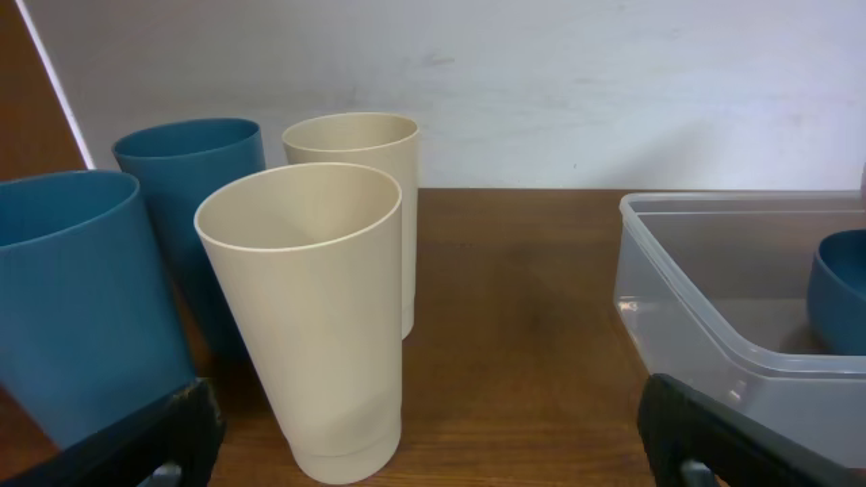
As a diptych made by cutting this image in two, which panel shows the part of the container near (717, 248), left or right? right
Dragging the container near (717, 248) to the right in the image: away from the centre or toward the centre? away from the centre
